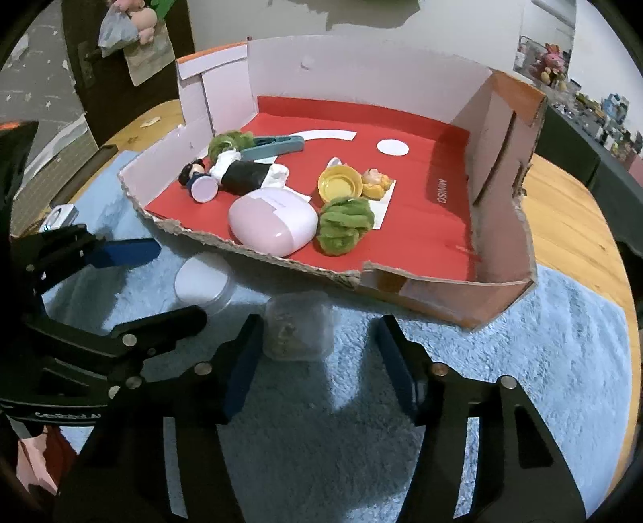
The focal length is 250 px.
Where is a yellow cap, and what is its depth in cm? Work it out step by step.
Pixel: (340, 183)
Endpoints: (317, 186), (361, 178)
Span in pixels = sqrt((361 - 317)**2 + (186 - 178)**2) = 45 px
True span ~ 3.0 cm
Depth = focal length * true span / span in pixels = 250 * 3.0 / 45 = 16.7 cm
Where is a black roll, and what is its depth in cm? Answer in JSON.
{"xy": [249, 175], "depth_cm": 15.8}
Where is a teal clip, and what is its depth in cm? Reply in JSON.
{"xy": [273, 147], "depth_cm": 19.2}
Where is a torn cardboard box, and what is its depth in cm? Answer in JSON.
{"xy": [498, 290], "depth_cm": 8.0}
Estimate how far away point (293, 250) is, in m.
0.129
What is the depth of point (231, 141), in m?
0.180
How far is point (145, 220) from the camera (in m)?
0.169
